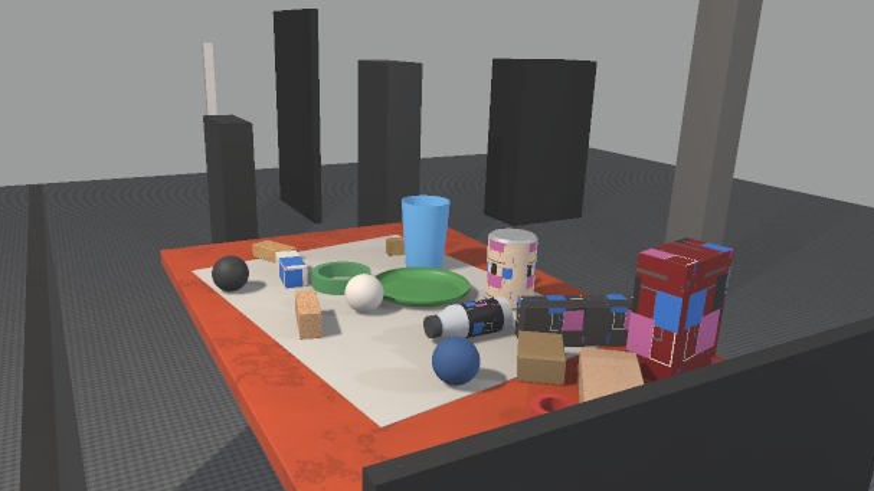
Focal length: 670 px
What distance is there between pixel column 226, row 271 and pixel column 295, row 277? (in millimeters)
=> 110 mm
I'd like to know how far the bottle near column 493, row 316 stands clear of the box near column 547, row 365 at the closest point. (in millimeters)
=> 48 mm
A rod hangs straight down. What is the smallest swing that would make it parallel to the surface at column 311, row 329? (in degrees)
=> 0 degrees
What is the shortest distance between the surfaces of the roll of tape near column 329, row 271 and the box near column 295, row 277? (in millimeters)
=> 7 mm
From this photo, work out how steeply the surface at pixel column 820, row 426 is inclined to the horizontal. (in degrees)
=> 90 degrees
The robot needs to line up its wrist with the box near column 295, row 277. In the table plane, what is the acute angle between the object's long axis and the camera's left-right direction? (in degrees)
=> 67 degrees
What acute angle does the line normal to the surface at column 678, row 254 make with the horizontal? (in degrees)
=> 90 degrees
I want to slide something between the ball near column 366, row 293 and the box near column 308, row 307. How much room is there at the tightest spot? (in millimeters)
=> 43 mm
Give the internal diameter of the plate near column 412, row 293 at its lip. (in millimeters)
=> 155 mm
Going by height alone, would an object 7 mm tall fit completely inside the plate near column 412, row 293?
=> yep
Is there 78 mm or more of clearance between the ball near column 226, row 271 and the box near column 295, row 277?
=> nope
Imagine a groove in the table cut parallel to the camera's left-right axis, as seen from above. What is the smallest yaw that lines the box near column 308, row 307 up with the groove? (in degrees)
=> 75 degrees
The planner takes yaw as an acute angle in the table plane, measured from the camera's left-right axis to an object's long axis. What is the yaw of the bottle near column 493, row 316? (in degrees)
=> 29 degrees
